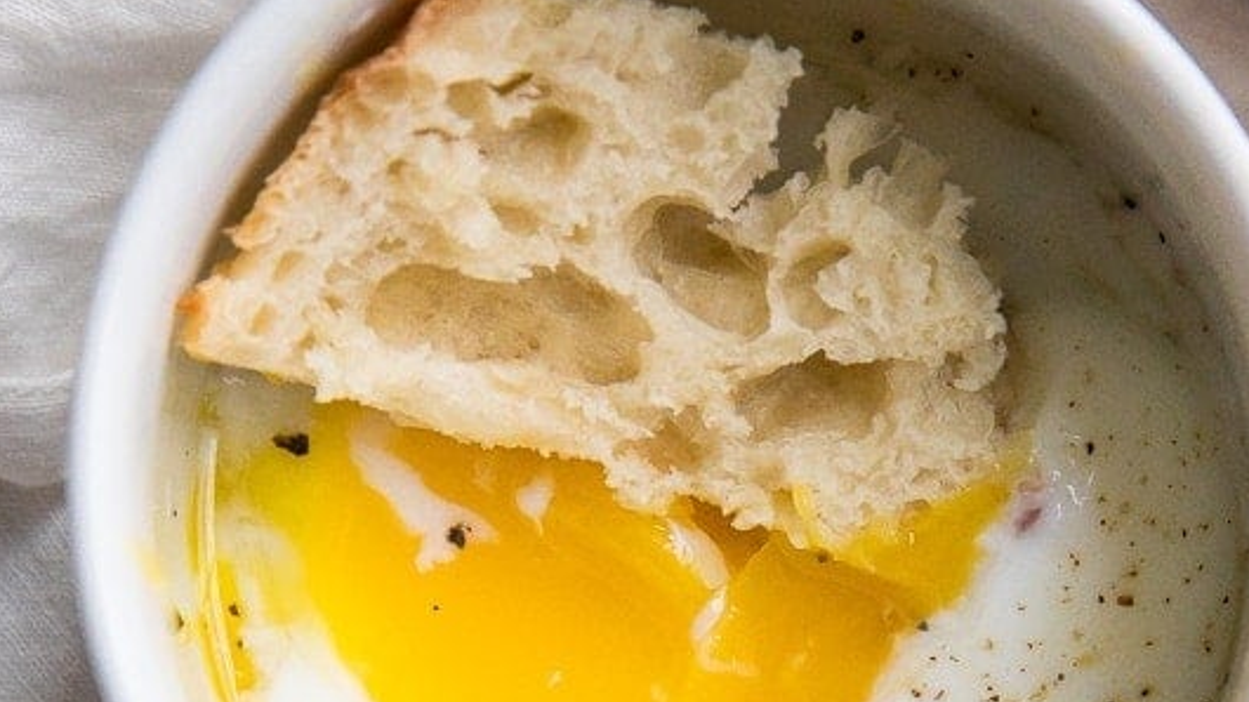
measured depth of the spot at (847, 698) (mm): 316
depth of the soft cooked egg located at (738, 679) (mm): 315
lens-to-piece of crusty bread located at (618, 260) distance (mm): 310
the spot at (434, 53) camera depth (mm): 300
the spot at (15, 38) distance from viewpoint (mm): 320
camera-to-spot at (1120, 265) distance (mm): 313
